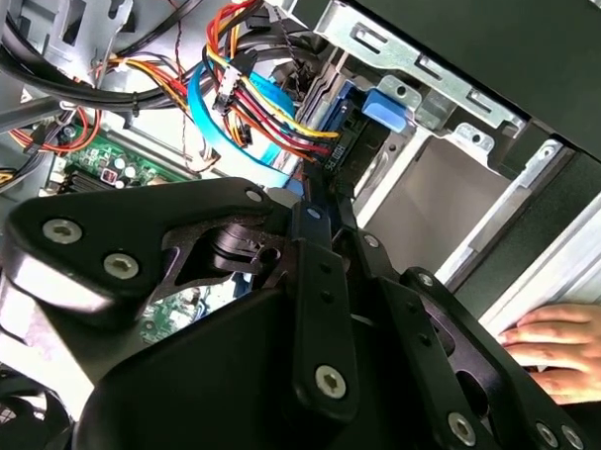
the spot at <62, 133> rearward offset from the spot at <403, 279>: 174 mm
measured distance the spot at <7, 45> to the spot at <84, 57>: 63 mm
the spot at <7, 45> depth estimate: 172 mm
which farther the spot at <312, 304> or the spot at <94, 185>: the spot at <94, 185>
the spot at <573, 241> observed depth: 357 mm
